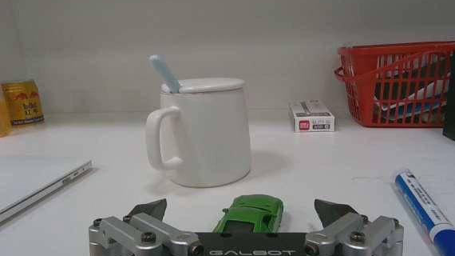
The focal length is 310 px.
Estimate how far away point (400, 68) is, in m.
0.42
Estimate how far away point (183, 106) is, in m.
0.28
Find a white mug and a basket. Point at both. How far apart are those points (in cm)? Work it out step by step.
White mug: at (200, 130), depth ≈ 27.9 cm
Basket: at (395, 82), depth ≈ 43.0 cm
Difference across the image ≈ 26.7 cm
Depth difference = 43.0 − 27.9 = 15.1 cm
Straight-line distance = √(difference across the image² + depth difference²) = √(26.7² + 15.1²) = 30.7 cm
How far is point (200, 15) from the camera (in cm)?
60.4
